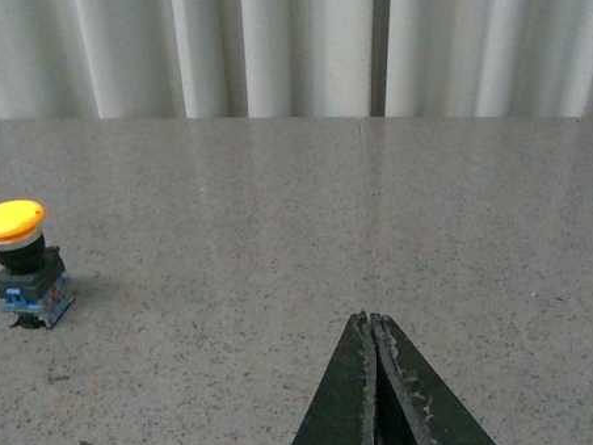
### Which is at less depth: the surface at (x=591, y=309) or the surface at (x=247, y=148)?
the surface at (x=591, y=309)

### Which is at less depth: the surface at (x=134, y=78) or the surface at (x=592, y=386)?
the surface at (x=592, y=386)

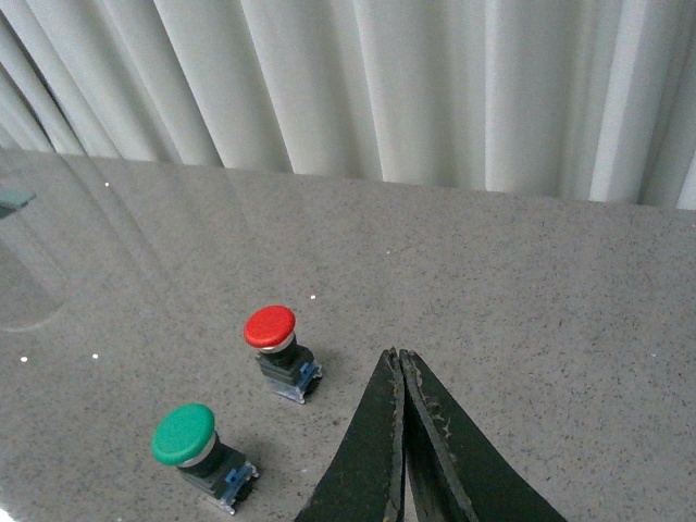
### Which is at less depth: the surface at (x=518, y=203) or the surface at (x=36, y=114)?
the surface at (x=518, y=203)

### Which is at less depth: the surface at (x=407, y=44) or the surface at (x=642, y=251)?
the surface at (x=642, y=251)

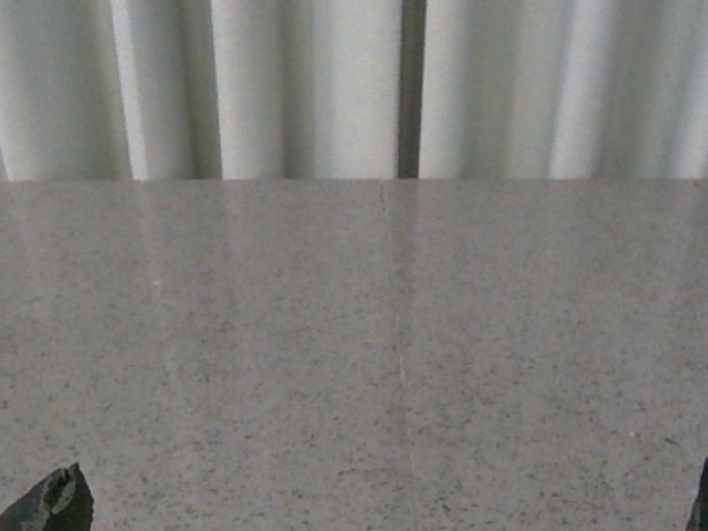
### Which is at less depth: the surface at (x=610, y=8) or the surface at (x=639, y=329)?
the surface at (x=639, y=329)

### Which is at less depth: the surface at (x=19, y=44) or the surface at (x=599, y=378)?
the surface at (x=599, y=378)

